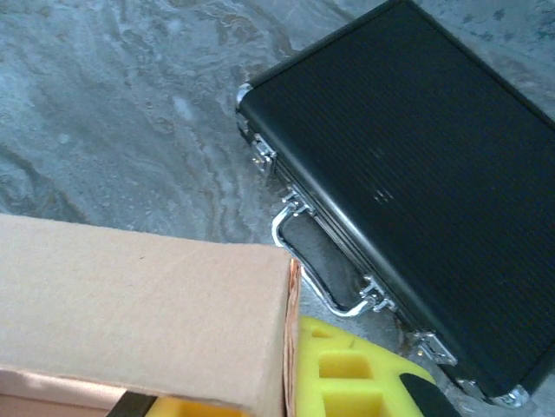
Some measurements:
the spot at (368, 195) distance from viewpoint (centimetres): 25
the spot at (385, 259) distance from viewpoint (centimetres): 23
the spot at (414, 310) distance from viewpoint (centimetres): 23
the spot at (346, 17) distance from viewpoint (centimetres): 40
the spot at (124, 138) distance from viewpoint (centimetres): 32
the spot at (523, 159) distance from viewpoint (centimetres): 26
